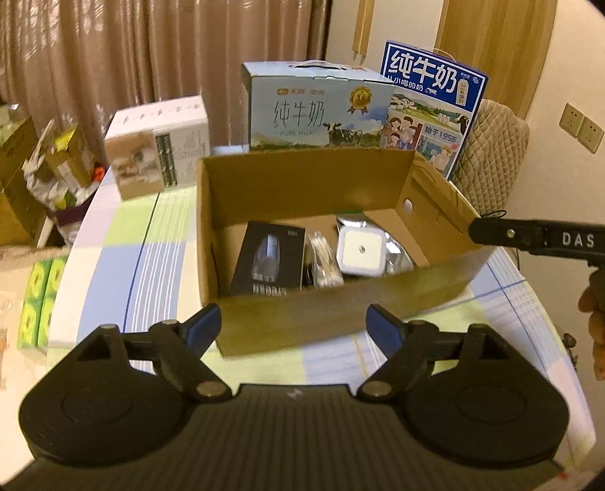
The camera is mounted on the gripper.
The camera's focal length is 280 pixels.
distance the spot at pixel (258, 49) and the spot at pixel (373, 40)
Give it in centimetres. I get 60.6 cm.
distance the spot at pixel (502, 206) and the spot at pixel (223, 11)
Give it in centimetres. I get 143.4 cm.
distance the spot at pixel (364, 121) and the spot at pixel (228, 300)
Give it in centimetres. I get 44.2 cm.
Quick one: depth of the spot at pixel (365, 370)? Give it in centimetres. 29.5 cm, roughly.
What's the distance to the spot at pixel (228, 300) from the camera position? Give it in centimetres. 20.3 cm, roughly.
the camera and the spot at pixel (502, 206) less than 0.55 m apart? no
